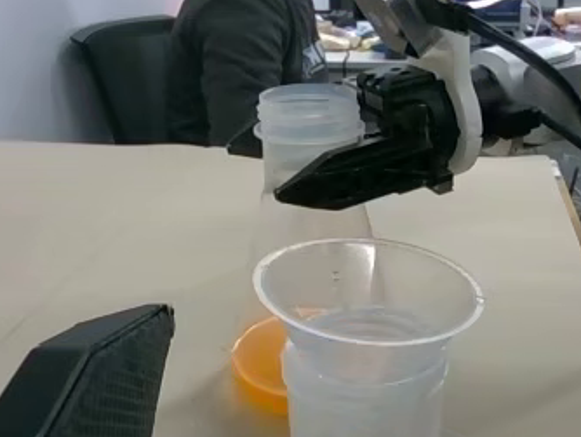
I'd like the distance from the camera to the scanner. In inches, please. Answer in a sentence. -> I can't tell, because I don't see any scanner.
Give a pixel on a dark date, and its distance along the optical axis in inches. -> This image doesn't seem to have a dark date in it.
